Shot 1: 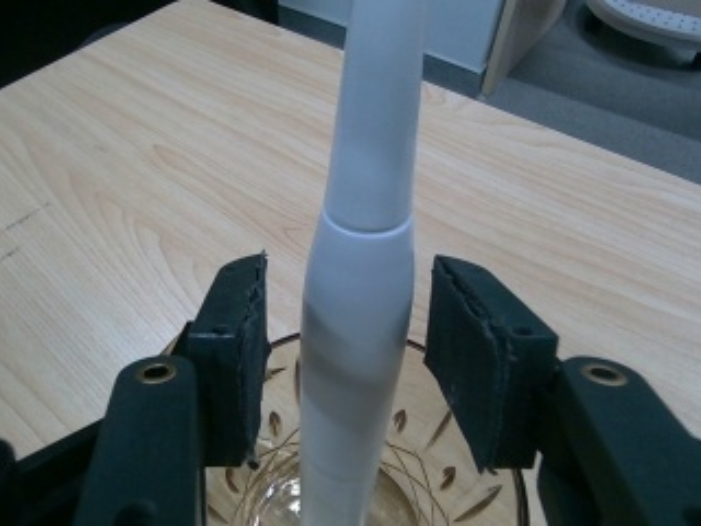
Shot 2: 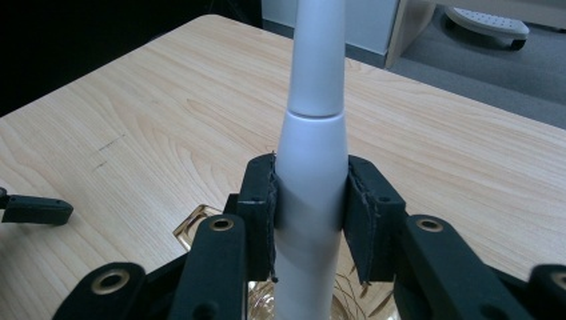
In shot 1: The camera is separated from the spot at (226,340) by 70 mm.
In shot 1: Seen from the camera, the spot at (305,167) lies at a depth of 317 mm.
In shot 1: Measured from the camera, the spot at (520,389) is 73 mm away.
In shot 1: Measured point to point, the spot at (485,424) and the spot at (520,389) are 9 mm apart.
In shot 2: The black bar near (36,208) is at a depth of 221 mm.
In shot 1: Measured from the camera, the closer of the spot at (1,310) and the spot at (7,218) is the spot at (1,310).
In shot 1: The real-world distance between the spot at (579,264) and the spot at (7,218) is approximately 343 mm.
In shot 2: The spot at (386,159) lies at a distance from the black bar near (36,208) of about 293 mm.
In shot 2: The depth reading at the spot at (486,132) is 289 mm.
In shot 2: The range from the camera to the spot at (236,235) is 66 mm.
